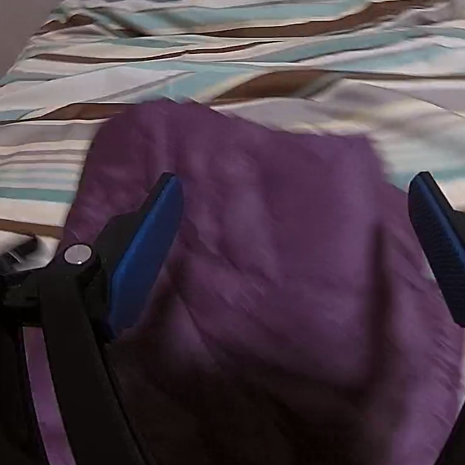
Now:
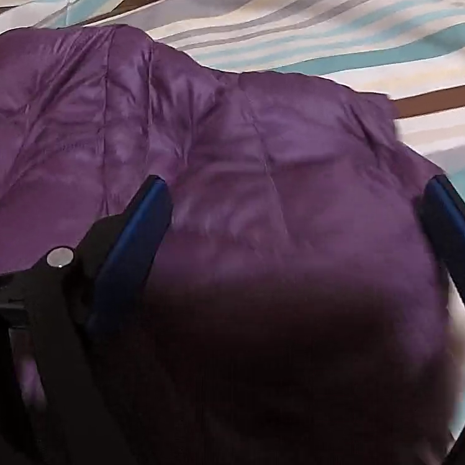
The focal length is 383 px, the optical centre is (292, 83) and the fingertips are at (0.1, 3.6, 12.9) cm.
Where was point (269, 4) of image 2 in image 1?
[368, 121]
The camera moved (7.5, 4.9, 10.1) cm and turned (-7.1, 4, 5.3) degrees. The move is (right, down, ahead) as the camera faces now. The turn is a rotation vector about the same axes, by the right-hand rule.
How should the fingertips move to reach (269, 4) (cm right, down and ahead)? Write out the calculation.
Same point in image 1: (368, 121)
Lens distortion: small
Without the rotation = (368, 121) rotated by (7.1, -4, -5.3) degrees = (341, 67)
Disparity in x = 341 - 269 = 72 px
Pixels from centre = 341 - 292 = 49 px
Depth = (focal length · move right - pixels from centre · move ahead) / disparity = (383 · 7.5 - 49 · 10.1) / 72 = (2872.5 - 494.9) / 72 = 2377.6 / 72 = 33.0 cm
Right of the camera = (x - centre x) · depth / focal length = (269 - 292) · 33.0 / 383 = -2.0 cm
Down from the camera = (y - centre y) · depth / focal length = (4 - 83) · 33.0 / 383 = -6.8 cm
From the fingertips = (right, down, depth) - fingertips = (-2.0, -6.8, 33.0) - (0.1, 3.6, 12.9) = (-2.1, -10.4, 20.1) cm
Between the fingers? no
